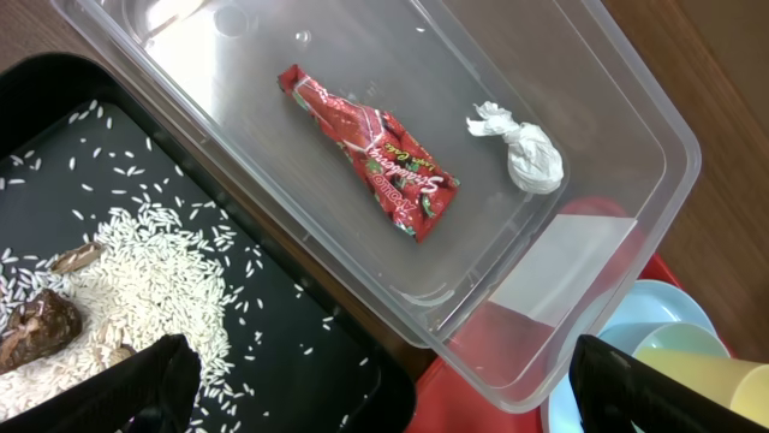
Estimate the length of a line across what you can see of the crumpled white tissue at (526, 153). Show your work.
Actual size ≈ 7.8 cm
Edges: (483, 104), (555, 187)
Apparent size = √((555 - 483)² + (187 - 104)²) = 110 px
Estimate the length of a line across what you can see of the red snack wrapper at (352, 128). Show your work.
Actual size ≈ 13.6 cm
Edges: (292, 66), (440, 218)
Apparent size = √((440 - 292)² + (218 - 66)²) = 212 px
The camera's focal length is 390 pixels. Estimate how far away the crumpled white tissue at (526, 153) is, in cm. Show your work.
Depth = focal length · actual size / apparent size = 390 · 7.8 / 110 = 27.7 cm
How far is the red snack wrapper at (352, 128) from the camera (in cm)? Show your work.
Depth = focal length · actual size / apparent size = 390 · 13.6 / 212 = 25.0 cm
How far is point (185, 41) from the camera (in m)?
0.237
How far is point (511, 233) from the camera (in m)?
0.295
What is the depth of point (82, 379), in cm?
21.0
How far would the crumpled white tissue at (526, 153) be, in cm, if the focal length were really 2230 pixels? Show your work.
Depth = focal length · actual size / apparent size = 2230 · 7.8 / 110 = 158.1 cm
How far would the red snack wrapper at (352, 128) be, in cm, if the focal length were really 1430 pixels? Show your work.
Depth = focal length · actual size / apparent size = 1430 · 13.6 / 212 = 91.7 cm
